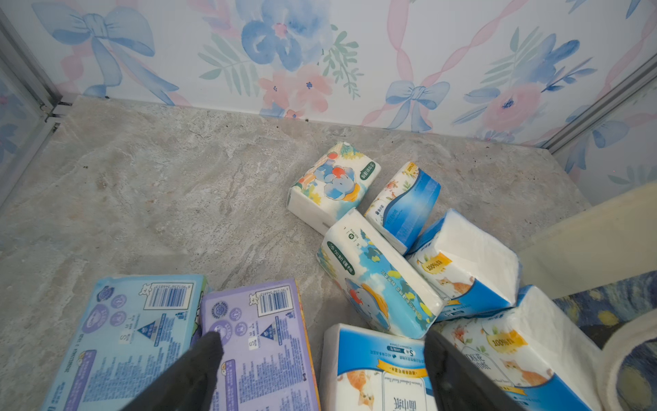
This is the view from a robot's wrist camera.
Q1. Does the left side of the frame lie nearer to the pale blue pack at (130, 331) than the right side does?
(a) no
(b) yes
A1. b

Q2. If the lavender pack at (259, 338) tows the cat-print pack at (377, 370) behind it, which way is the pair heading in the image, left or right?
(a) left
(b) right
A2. a

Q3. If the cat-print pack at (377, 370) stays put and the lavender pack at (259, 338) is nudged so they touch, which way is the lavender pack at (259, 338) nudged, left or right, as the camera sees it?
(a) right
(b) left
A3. a

